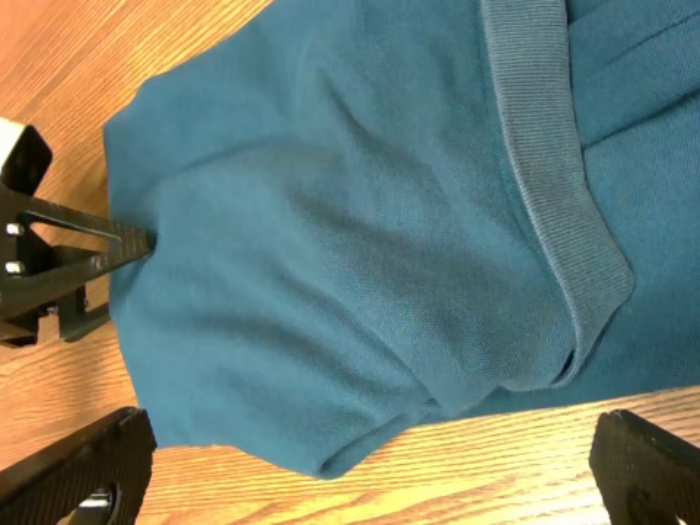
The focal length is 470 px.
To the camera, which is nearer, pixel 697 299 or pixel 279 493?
pixel 697 299

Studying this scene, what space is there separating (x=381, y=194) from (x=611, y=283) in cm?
10.1

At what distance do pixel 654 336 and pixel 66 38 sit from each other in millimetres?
479

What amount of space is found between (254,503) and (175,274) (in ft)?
0.53

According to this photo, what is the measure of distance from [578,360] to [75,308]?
313mm

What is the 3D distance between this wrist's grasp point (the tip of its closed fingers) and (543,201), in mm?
119

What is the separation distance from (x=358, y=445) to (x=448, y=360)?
0.244 feet

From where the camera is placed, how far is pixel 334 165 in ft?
0.73

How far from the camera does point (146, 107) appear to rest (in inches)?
12.07

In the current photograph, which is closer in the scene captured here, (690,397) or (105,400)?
(690,397)

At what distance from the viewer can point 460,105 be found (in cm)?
20.1

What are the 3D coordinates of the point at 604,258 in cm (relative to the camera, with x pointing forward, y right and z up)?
(17.6, 9.8, 0.1)

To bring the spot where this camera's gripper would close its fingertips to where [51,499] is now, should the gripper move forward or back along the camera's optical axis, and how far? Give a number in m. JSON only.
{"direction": "back", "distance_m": 0.026}

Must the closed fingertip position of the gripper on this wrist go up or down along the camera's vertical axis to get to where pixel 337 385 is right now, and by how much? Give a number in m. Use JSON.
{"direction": "down", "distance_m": 0.021}

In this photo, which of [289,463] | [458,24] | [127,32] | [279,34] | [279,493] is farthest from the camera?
[127,32]

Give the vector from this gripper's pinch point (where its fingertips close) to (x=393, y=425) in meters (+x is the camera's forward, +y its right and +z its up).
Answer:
(0.127, 0.016, -0.042)

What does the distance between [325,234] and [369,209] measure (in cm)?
2.3

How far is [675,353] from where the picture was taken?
0.17m

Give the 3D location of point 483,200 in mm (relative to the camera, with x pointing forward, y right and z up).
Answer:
(192, 55, 25)

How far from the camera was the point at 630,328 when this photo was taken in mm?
182

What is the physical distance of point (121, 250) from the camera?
0.27 m

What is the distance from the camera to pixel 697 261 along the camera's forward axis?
0.17 metres

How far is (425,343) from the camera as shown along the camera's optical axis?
184 mm

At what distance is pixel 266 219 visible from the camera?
0.24m

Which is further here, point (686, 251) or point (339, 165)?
point (339, 165)

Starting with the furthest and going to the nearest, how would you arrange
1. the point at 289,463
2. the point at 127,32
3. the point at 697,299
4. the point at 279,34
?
the point at 127,32 → the point at 279,34 → the point at 289,463 → the point at 697,299

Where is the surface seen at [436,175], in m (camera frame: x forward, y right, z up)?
(0.203, 0.038, 0.038)
